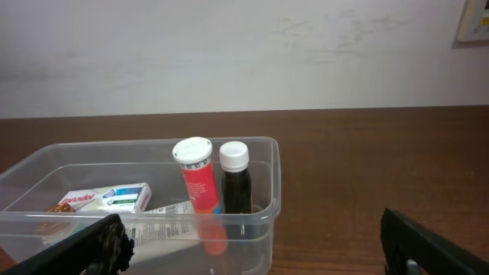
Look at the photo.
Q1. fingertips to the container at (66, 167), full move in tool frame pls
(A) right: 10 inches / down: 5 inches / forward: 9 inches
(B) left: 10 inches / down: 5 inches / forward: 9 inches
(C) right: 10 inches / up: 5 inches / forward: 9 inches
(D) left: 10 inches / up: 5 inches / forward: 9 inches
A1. (B)

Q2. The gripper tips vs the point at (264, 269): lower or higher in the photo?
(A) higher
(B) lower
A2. (A)

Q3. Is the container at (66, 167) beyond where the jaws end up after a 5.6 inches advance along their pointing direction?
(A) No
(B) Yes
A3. (B)

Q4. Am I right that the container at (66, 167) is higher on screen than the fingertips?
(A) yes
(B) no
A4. (A)

